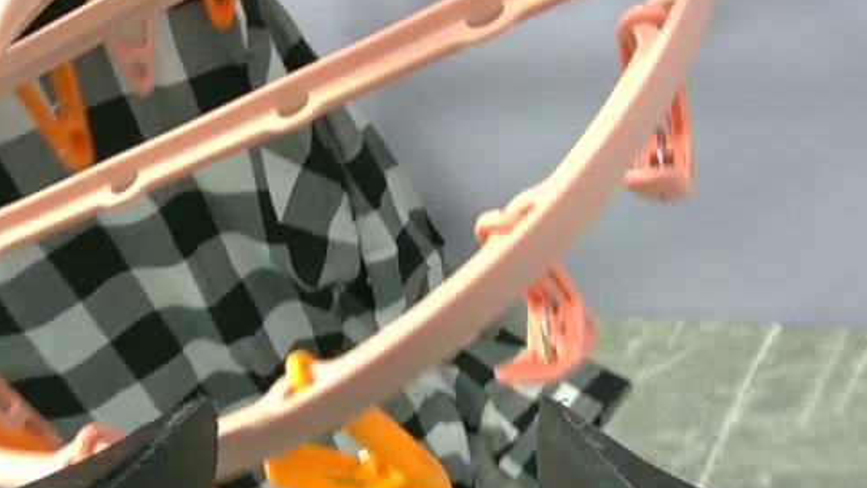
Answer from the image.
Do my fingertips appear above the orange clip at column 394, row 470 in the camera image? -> Yes.
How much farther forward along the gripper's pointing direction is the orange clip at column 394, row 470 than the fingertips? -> 0.4 inches ahead.
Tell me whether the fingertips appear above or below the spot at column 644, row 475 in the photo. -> In the photo, the fingertips are above the spot at column 644, row 475.
